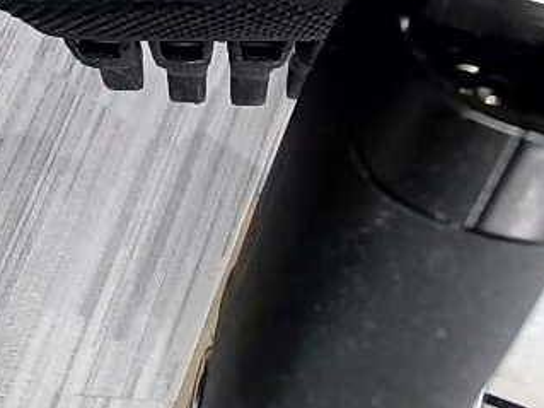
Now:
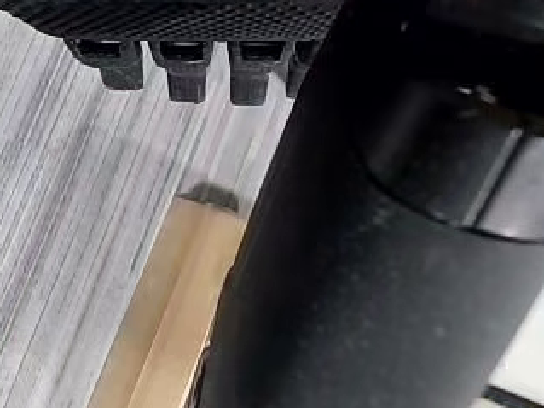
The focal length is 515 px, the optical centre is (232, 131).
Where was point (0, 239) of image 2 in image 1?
[142, 215]
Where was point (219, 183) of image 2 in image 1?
hidden
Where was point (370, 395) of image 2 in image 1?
on the gripper
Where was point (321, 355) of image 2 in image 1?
on the gripper
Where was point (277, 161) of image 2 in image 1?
on the gripper
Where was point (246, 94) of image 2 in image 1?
on the gripper
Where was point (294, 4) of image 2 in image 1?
on the gripper
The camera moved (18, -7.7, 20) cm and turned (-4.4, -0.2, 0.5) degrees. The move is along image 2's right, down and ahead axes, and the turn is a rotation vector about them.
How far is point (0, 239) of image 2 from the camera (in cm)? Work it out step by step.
Same point in image 1: (142, 215)
Lens distortion: small
Without the rotation = (142, 215) rotated by (4.4, 0.2, -0.5) degrees = (145, 176)
Parallax in x = 145 - 0 = 145 px
Pixels from centre = 145 - 232 = -87 px
Depth = (focal length × move right - pixels from centre × move ahead) / parallax = (515 × 18 - (-87) × 20) / 145 = (9270 - (-1740)) / 145 = 11010 / 145 = 75.9 cm
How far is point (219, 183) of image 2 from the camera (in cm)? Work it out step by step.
Same point in image 1: hidden, so can't triangulate
Depth ≈ 121.1 cm
